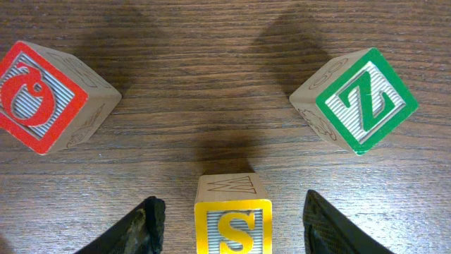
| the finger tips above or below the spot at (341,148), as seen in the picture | below |
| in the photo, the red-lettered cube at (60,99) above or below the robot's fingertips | above |
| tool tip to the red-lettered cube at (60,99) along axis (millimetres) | 7 |
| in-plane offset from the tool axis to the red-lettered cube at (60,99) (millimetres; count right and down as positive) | [-59, -45] |
